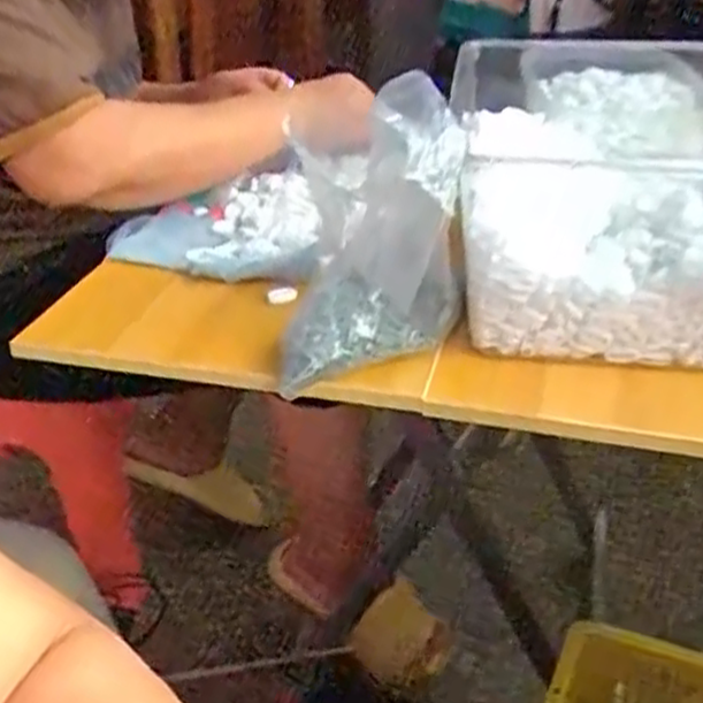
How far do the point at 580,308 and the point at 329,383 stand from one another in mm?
163

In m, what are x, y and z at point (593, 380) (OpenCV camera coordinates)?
(0.158, 0.019, 0.549)

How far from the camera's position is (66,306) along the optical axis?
2.357ft

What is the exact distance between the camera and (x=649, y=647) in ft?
2.32

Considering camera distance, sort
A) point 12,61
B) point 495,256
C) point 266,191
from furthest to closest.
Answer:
point 266,191 → point 12,61 → point 495,256

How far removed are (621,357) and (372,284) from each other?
0.543 ft

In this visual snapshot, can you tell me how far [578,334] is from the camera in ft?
1.73

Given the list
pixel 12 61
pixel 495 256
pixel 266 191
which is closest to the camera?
pixel 495 256

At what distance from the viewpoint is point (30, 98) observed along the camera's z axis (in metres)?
0.69

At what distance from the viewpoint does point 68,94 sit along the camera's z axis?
2.293 ft

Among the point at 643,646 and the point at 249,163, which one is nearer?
the point at 643,646

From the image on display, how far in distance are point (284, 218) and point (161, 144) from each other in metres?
0.17

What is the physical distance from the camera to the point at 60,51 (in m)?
0.70

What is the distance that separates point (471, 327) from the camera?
54.8cm

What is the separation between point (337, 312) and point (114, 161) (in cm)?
34.0

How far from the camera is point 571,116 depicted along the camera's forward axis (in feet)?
2.54

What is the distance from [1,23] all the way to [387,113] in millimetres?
375

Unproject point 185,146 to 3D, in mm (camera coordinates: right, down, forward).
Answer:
(-157, -194, 791)

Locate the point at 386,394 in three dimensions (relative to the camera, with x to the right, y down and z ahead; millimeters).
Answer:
(22, 27, 527)

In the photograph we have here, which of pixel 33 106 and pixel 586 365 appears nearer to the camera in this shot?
pixel 586 365

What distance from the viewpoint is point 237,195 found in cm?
77.1

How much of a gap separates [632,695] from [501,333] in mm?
366

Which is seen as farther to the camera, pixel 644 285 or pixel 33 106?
pixel 33 106
